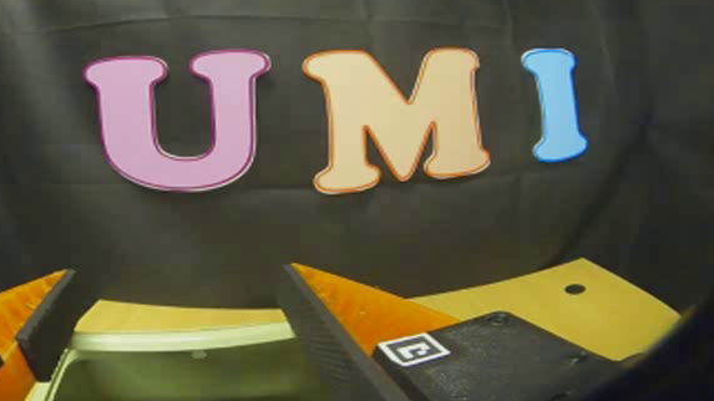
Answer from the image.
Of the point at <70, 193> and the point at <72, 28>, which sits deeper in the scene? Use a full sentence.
In this photo, of the point at <70, 193> and the point at <72, 28>, the more distant one is the point at <70, 193>.

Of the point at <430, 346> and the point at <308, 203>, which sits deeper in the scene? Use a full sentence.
In this photo, of the point at <430, 346> and the point at <308, 203>, the more distant one is the point at <308, 203>.

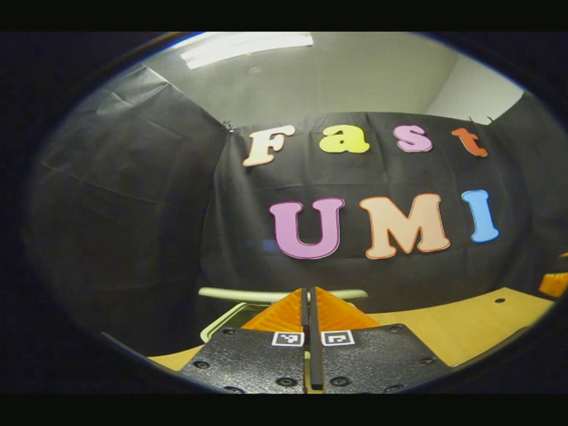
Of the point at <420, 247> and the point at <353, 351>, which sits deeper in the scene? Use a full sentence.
In this photo, of the point at <420, 247> and the point at <353, 351>, the more distant one is the point at <420, 247>.

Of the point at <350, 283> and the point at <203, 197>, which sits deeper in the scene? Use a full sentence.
In this photo, of the point at <350, 283> and the point at <203, 197>, the more distant one is the point at <203, 197>.

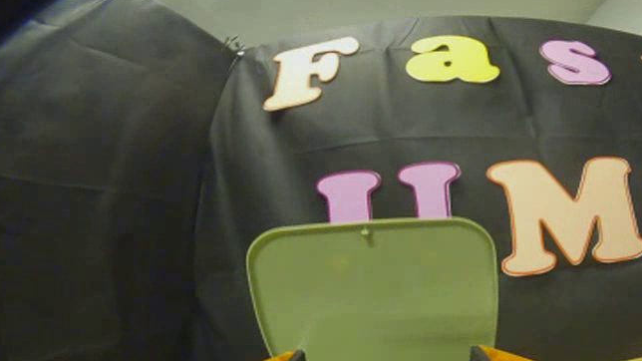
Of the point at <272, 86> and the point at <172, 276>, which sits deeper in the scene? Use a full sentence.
In this photo, of the point at <272, 86> and the point at <172, 276>, the more distant one is the point at <272, 86>.

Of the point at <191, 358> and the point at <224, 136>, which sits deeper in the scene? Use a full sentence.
In this photo, of the point at <191, 358> and the point at <224, 136>, the more distant one is the point at <224, 136>.

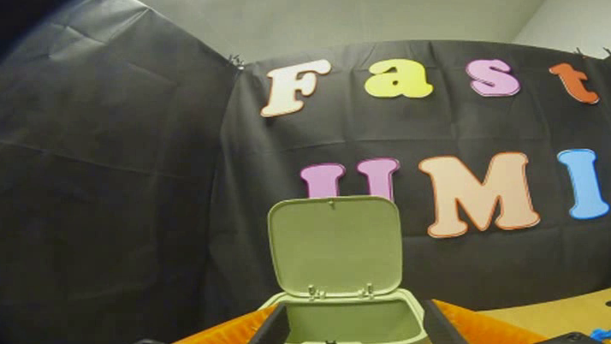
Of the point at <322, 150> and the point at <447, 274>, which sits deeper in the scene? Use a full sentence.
In this photo, of the point at <322, 150> and the point at <447, 274>, the more distant one is the point at <322, 150>.

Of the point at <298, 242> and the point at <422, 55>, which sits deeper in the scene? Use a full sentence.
In this photo, of the point at <298, 242> and the point at <422, 55>, the more distant one is the point at <422, 55>.

